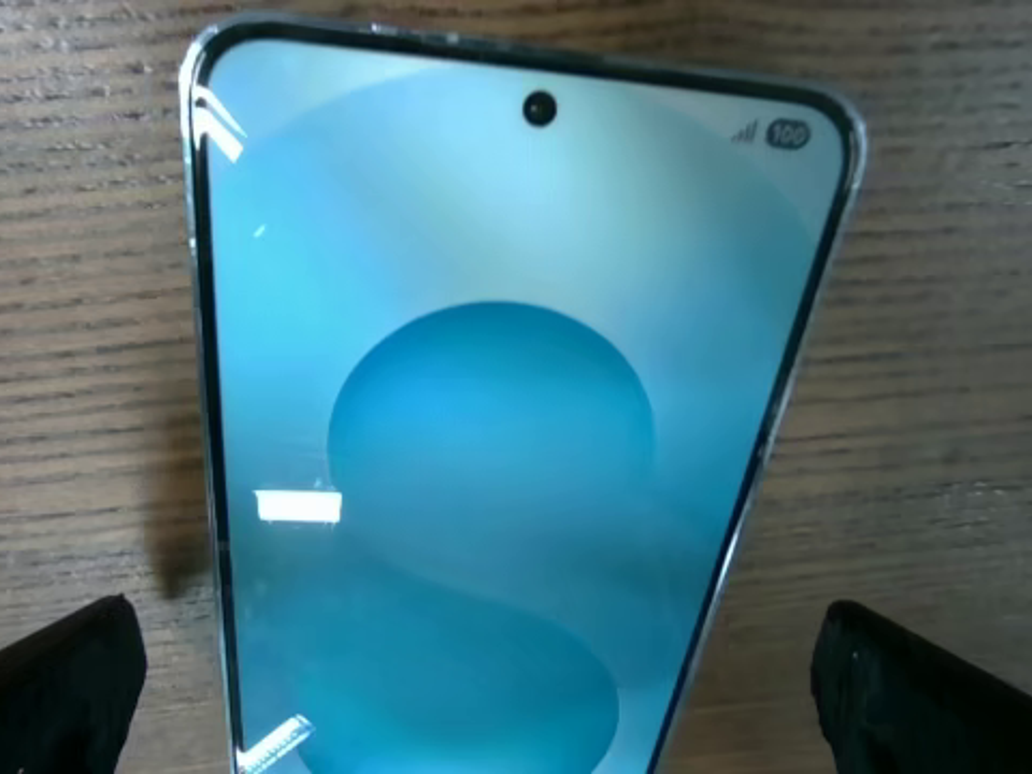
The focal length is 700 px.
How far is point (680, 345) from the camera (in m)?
0.085
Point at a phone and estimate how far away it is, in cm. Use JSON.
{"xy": [514, 228], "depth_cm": 7.7}
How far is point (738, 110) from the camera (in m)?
0.075
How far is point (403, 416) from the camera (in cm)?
8.6
